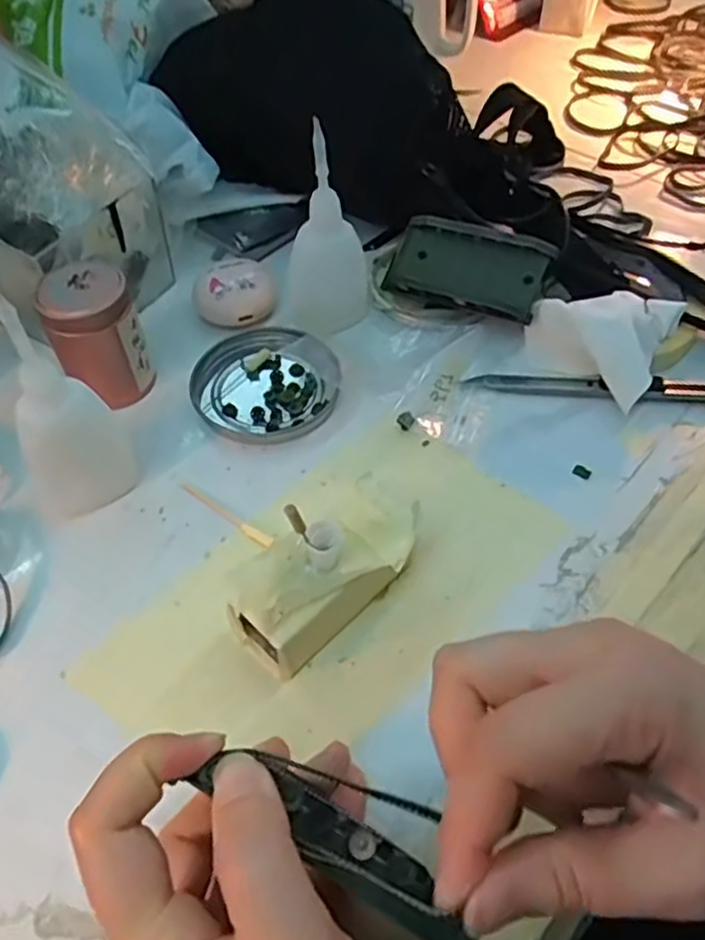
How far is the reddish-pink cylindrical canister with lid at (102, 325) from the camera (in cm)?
36.9
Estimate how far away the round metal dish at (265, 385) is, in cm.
38.7
